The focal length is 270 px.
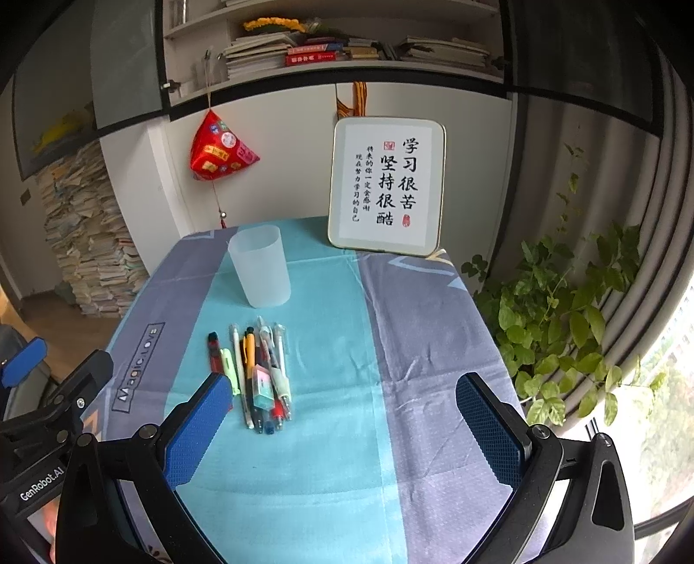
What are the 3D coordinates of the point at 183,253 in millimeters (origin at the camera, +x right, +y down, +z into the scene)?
(-360, -97, 514)

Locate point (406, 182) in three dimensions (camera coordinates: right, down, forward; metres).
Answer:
(0.101, -0.189, 0.407)

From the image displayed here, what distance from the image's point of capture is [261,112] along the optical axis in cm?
57.0

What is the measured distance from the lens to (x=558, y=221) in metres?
0.55

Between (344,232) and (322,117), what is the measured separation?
391mm

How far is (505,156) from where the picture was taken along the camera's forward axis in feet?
2.12

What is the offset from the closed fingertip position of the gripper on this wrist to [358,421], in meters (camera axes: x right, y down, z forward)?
(0.012, 0.084, 0.110)

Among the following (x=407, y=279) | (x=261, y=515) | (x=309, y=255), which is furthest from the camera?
(x=309, y=255)

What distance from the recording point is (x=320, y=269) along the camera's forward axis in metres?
0.43

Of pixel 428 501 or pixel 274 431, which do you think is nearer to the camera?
pixel 428 501

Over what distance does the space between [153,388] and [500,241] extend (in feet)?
3.52

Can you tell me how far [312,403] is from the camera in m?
0.26

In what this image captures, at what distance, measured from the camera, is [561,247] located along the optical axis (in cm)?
42.2

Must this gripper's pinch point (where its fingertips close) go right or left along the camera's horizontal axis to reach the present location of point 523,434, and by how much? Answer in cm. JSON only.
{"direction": "right", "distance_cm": 5.4}

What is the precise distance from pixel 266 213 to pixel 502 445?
82.9 centimetres

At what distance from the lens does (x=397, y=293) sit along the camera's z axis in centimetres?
37.5

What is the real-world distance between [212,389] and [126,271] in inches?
50.70

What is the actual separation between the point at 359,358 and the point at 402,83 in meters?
0.69

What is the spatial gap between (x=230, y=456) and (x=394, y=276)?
1.075 feet

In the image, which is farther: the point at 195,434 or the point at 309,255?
the point at 309,255

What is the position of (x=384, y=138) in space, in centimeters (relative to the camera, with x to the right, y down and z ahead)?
(6.8, -26.8, 39.4)

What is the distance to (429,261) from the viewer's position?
0.43 meters

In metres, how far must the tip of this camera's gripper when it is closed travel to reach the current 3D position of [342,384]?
0.15

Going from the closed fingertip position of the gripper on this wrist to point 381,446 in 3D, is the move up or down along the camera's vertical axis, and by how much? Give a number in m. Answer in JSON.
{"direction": "down", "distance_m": 0.102}

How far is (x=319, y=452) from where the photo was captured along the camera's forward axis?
21.7 cm

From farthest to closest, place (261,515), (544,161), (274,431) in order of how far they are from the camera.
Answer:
(544,161) > (274,431) > (261,515)

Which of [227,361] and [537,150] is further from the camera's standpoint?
[537,150]
